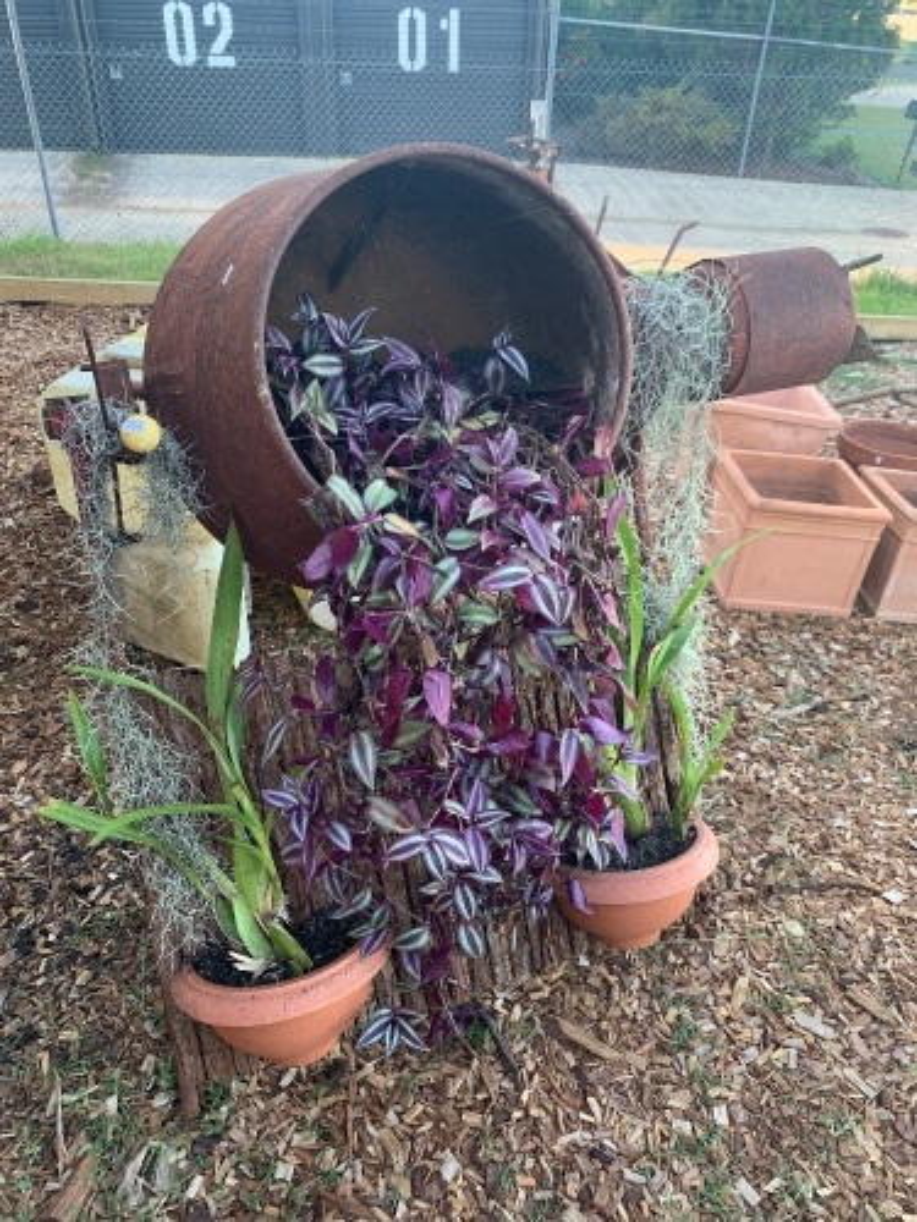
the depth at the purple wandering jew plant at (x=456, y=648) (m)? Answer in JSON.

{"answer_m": 1.68}

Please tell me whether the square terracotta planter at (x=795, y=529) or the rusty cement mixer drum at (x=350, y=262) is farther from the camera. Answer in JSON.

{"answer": "square terracotta planter"}

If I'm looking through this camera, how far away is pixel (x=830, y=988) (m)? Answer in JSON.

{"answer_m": 2.20}

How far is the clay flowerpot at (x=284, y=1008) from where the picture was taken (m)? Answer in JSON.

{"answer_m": 1.88}

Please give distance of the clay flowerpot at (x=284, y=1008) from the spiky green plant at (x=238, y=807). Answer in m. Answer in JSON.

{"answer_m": 0.26}

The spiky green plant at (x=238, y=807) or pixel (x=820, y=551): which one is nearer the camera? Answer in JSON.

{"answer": "spiky green plant at (x=238, y=807)"}

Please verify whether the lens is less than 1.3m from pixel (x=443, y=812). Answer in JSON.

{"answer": false}

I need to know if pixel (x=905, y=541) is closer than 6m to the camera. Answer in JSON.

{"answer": true}

